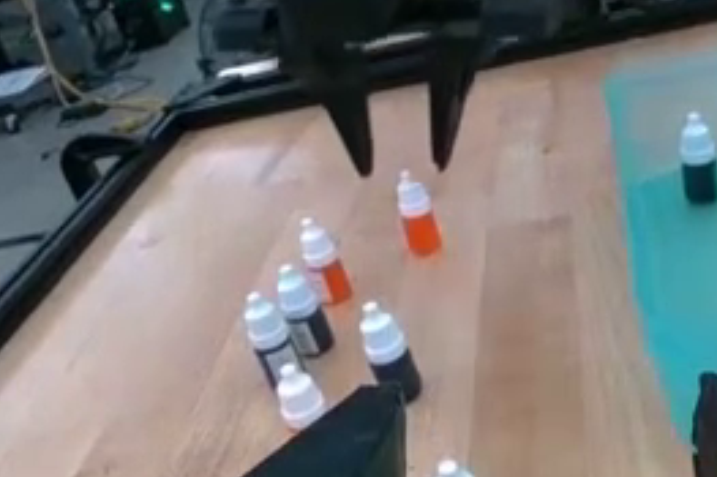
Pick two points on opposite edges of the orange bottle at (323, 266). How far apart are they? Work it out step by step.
Physical size ≈ 5.2 cm
Edge pixels: (302, 219), (339, 302)
Size in the image = √((339 - 302)² + (302 - 219)²) = 91 px
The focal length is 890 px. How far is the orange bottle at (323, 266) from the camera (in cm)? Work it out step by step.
Distance from the camera = focal length · physical size / size in the image = 890 · 5.2 / 91 = 50.9 cm
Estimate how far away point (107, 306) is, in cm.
54.5
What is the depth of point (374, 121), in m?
0.712
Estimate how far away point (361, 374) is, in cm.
42.1
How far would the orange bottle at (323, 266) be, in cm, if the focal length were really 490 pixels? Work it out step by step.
Distance from the camera = focal length · physical size / size in the image = 490 · 5.2 / 91 = 28.0 cm
